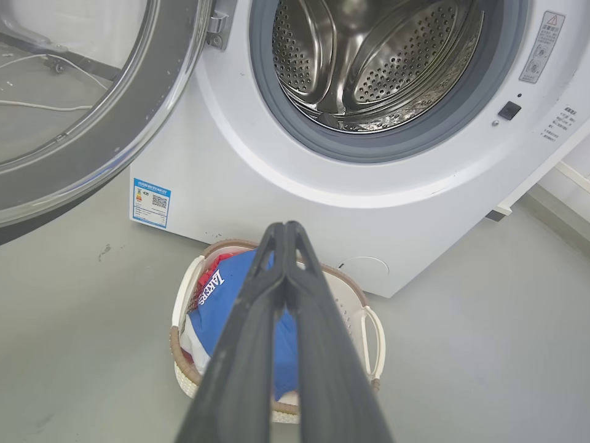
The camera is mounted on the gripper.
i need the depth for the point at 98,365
Roughly 0.456m.
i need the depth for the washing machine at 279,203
Roughly 0.549m.
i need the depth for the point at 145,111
Roughly 0.271m.
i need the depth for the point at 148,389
Roughly 0.460m.
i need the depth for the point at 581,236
Roughly 1.412m.
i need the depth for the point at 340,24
Roughly 0.685m.
